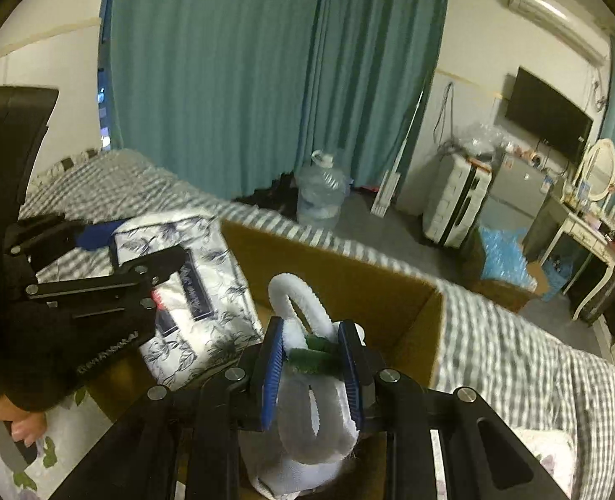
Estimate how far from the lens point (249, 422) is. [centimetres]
Roughly 6.0 centimetres.
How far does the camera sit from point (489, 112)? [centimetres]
Roughly 125.6 centimetres.
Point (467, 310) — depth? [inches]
Roughly 11.9 inches.
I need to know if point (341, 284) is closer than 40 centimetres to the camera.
Yep.
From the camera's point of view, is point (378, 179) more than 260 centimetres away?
Nope.
